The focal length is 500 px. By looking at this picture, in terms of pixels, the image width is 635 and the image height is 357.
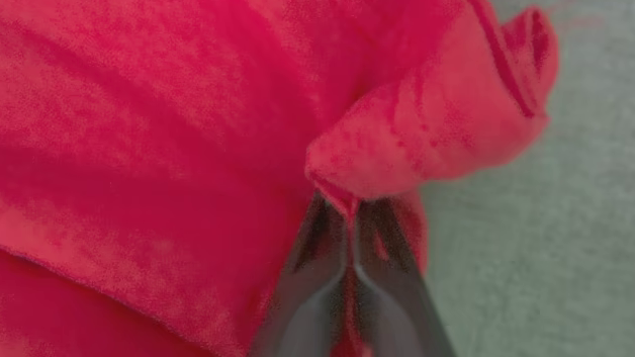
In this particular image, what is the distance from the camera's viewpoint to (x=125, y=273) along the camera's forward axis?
3.92 inches

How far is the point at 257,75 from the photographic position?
0.094 metres

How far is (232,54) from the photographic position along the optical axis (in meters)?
0.094

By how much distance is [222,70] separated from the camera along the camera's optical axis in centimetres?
9.5

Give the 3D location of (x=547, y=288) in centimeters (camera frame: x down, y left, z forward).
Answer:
(2.3, -4.7, 9.9)

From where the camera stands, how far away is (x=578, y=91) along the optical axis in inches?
3.50

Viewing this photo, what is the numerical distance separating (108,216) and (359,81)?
57 mm

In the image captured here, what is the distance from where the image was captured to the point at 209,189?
0.334 feet

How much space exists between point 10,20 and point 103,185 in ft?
0.119

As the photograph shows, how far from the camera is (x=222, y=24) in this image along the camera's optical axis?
93 millimetres

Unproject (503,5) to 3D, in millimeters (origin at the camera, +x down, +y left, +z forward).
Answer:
(-31, -33, 86)

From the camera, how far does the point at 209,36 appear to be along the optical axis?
0.093 m

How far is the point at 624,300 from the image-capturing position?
0.326 ft

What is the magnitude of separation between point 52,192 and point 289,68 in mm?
56

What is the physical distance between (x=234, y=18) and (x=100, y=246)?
52 millimetres

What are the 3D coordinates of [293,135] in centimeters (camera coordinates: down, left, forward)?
(-0.9, 0.5, 9.6)

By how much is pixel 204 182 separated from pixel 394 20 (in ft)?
0.161

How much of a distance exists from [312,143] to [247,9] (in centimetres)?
2.7
